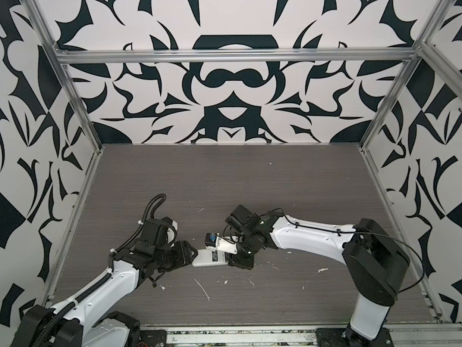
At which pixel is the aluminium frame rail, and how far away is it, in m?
(244, 56), 0.935 m
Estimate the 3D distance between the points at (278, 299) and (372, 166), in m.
0.736
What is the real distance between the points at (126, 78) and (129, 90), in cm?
5.5
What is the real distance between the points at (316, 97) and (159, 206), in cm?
74.1
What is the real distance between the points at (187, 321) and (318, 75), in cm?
92.2
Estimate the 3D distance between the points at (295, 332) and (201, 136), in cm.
81.4
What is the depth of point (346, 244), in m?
0.498
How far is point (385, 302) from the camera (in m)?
0.485
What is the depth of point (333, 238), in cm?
52.5
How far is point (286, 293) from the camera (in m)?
0.854
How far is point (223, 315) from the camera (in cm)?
80.5
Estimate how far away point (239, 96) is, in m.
1.099
